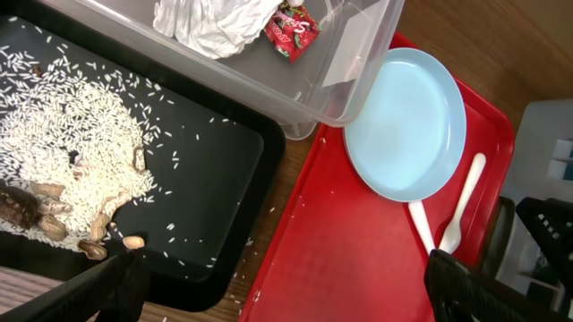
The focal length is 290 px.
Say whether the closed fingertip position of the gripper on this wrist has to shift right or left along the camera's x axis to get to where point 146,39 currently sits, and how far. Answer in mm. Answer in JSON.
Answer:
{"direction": "left", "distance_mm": 92}

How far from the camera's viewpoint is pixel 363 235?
13.97 inches

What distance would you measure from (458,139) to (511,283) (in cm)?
20.6

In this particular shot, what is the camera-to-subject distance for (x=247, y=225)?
285mm

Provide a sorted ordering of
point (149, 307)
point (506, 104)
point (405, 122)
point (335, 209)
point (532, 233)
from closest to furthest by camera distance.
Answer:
point (532, 233)
point (149, 307)
point (335, 209)
point (405, 122)
point (506, 104)

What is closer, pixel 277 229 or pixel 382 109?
pixel 277 229

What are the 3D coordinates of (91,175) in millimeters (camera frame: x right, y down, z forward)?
(-172, 12, 253)

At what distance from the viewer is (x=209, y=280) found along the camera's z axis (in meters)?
0.287

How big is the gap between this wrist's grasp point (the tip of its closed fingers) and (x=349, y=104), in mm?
163

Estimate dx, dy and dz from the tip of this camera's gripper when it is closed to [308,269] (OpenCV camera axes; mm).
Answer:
(25, 89, 236)

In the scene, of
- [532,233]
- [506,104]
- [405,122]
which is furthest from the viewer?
[506,104]

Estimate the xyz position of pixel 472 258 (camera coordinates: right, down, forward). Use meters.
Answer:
(0.264, 0.138, 0.411)

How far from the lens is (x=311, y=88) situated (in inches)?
12.52

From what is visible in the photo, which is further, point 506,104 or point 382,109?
point 506,104

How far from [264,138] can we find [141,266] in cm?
22.1

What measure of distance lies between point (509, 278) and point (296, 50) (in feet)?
1.339

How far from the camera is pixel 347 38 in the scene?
28.8 centimetres

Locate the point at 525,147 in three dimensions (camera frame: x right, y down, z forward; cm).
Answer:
(35.8, -2.3, 43.4)

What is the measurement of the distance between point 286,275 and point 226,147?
15.6 cm

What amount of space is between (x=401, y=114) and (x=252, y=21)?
0.698ft

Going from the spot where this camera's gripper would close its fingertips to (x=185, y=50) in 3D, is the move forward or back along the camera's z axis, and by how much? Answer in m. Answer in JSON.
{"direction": "forward", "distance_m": 0.090}

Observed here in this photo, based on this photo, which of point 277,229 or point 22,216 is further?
point 277,229

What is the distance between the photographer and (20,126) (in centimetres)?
23.6

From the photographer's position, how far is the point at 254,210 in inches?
11.23

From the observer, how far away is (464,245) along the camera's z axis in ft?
1.362

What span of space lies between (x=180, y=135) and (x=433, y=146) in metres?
0.316

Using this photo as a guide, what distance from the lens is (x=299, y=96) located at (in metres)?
0.315
